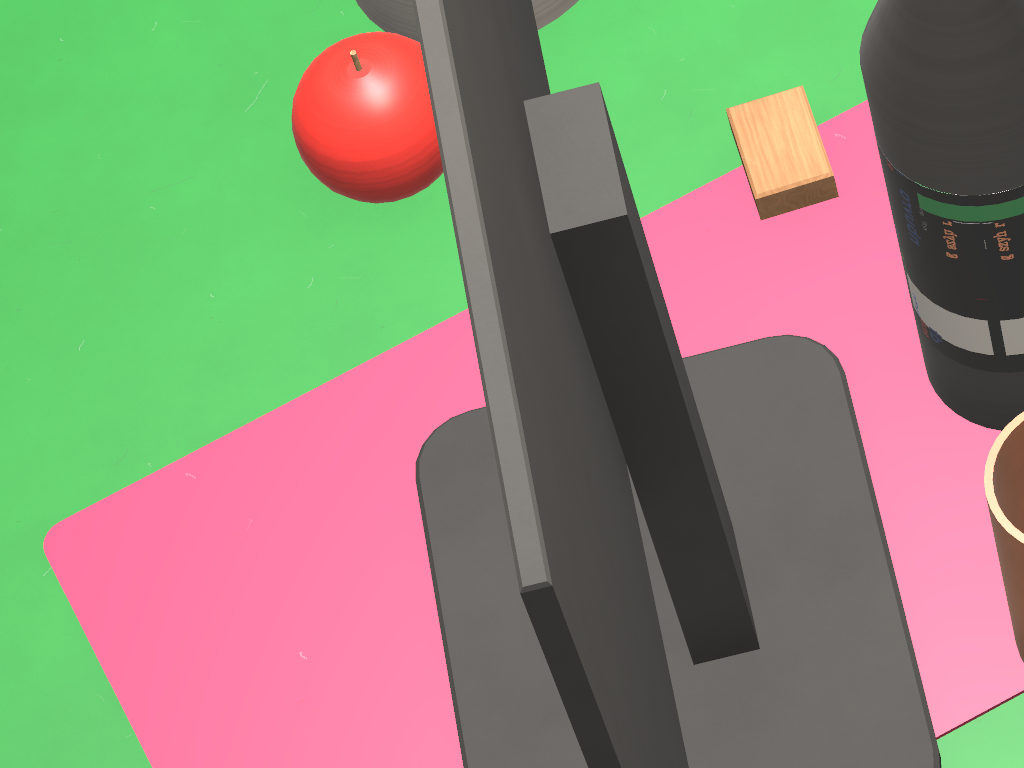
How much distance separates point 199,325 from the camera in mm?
1636

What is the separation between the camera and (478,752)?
58.40 inches

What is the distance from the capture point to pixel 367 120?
1.60 metres

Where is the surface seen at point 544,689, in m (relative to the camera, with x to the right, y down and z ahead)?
(0.012, 0.113, 1.493)

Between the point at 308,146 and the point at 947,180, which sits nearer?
the point at 947,180

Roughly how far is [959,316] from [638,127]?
8.77 inches

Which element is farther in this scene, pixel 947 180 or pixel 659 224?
pixel 659 224

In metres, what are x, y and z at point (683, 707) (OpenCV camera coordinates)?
(0.063, 0.118, 1.476)

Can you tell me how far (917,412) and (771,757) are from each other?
160mm

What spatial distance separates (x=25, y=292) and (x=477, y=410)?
8.45 inches

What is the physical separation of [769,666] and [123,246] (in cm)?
35.4

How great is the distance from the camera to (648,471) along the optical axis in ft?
4.53

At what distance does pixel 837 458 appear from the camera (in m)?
1.52

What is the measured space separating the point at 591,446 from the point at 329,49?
1.408ft

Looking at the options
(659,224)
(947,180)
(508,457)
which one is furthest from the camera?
(659,224)

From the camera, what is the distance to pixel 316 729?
151.5 cm

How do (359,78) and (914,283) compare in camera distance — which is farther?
(359,78)

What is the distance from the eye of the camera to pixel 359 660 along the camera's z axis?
152.8cm

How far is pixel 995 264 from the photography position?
143.7cm

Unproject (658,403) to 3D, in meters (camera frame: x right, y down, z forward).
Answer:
(0.049, 0.007, 1.350)

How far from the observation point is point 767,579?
1499 millimetres

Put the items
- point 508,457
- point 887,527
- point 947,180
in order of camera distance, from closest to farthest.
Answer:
point 508,457 → point 947,180 → point 887,527

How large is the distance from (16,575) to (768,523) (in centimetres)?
29.9
